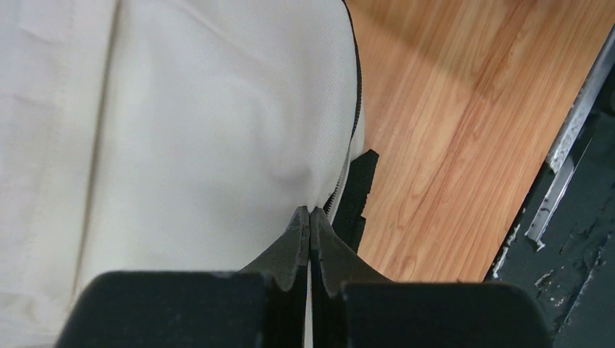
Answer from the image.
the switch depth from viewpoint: not in frame
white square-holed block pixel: no white square-holed block in this image
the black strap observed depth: 22.3cm
